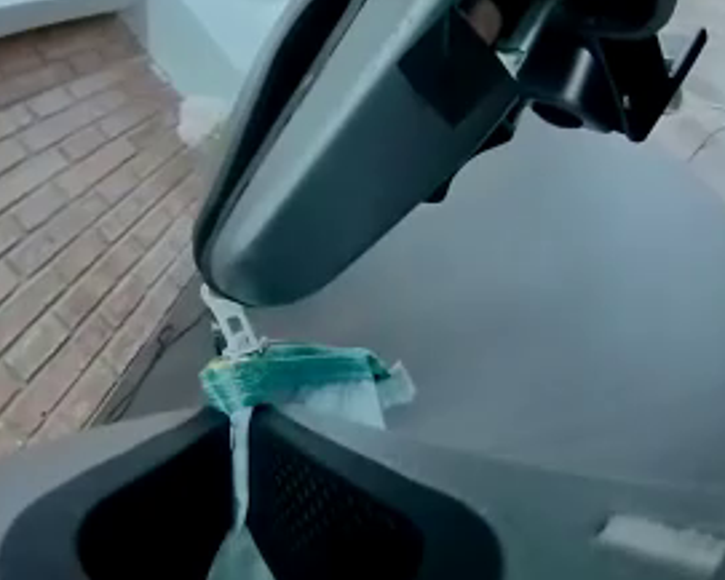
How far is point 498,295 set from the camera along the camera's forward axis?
0.364 metres

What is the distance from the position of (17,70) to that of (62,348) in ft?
1.894

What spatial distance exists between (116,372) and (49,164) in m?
0.419

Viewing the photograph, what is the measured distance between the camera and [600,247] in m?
0.339

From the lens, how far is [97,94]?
707 mm

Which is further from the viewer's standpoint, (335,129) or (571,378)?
(571,378)

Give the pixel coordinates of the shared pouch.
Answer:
(306, 378)

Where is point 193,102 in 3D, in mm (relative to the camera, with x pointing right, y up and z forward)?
(-242, 277, 520)

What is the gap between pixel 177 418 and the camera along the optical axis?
0.268 ft

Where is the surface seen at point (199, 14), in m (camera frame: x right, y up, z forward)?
(-0.393, 0.716, 0.832)

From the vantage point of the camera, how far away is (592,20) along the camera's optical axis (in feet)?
0.352

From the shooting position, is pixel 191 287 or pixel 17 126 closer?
pixel 17 126

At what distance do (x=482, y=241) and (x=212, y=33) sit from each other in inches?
35.32

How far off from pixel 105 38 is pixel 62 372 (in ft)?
2.754

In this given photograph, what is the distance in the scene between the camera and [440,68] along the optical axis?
0.268ft

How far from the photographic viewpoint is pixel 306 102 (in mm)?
91

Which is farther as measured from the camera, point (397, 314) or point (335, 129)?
point (397, 314)

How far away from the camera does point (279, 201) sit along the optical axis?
92mm
